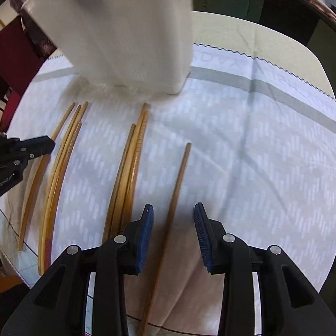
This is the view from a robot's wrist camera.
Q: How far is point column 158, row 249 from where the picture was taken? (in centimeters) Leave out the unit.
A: 12.5
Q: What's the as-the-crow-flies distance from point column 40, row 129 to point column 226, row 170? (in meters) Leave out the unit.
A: 0.254
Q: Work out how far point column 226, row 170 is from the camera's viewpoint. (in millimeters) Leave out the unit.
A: 131
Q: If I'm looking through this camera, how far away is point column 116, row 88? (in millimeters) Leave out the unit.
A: 168
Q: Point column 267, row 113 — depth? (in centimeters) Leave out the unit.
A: 13.7
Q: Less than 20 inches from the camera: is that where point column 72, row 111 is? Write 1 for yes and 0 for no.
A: 1
